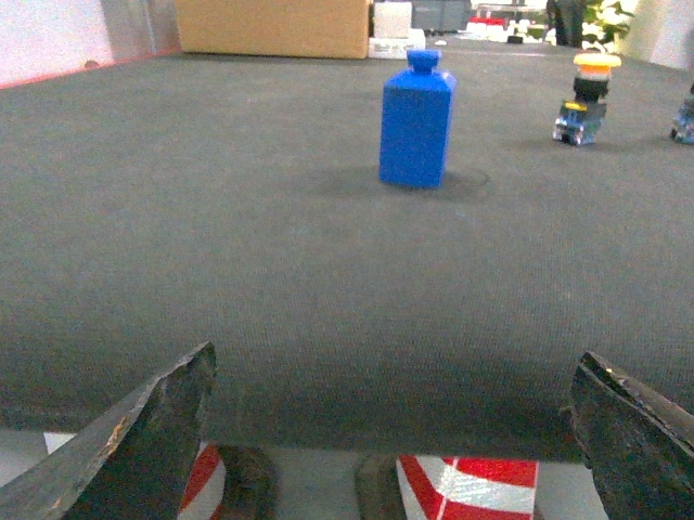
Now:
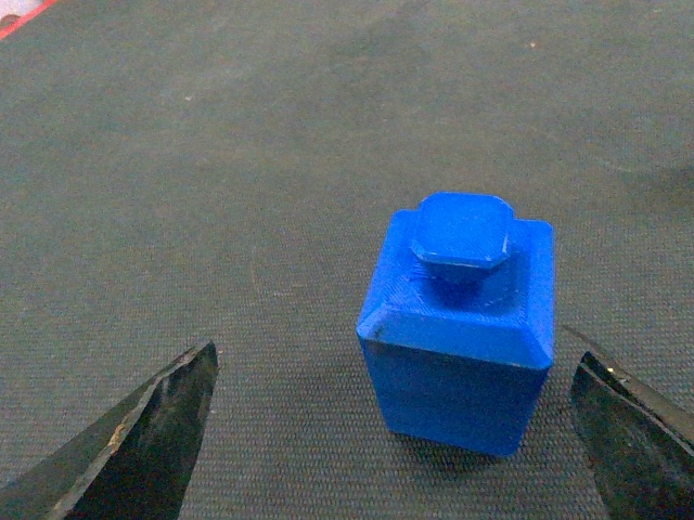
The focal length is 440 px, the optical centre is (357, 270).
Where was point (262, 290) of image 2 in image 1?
[311, 152]
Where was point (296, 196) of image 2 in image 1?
[327, 131]
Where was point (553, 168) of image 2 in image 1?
[467, 135]
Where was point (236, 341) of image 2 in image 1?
[299, 162]
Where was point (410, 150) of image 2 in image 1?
hidden
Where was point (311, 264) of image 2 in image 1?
[338, 147]
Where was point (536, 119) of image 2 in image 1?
[460, 123]
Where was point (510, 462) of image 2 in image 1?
[435, 189]
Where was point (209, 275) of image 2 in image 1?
[279, 146]
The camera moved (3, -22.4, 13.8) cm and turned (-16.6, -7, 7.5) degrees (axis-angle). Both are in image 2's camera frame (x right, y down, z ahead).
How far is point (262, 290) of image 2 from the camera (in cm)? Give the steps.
Same point in image 1: (311, 152)
Lens distortion: small
With the camera's turn undone = (311, 152) rotated by (16.6, 7, -7.5) degrees = (337, 6)
Disparity in y = 6 - 290 = -284 px
Pixels from centre = 6 - 270 = -264 px
Depth = (focal length * move down - pixels from centre * move ahead) / disparity = (440 * (-22.4) - (-264) * 13.8) / (-284) = (-9856 - (-3643.2)) / (-284) = -6212.8 / (-284) = 21.9 cm
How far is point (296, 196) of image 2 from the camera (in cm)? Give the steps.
Same point in image 1: (327, 131)
Lens distortion: small
With the camera's turn undone = (327, 131) rotated by (16.6, 7, -7.5) degrees = (351, -25)
Disparity in y = -25 - 196 = -221 px
Pixels from centre = -25 - 270 = -295 px
Depth = (focal length * move down - pixels from centre * move ahead) / disparity = (440 * (-22.4) - (-295) * 13.8) / (-221) = (-9856 - (-4071)) / (-221) = -5785 / (-221) = 26.2 cm
